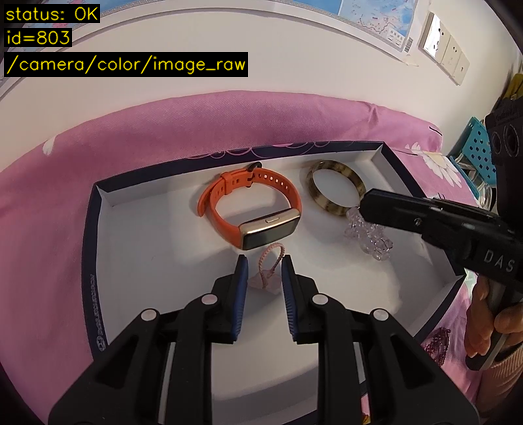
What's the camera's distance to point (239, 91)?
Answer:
around 18.7 cm
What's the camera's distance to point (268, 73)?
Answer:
around 18.2 cm
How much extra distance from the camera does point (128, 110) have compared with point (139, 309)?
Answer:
around 5.1 cm
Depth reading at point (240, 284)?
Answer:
around 9.0 cm
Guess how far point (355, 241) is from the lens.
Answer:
around 15.3 cm
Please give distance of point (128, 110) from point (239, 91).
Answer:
around 11.8 cm
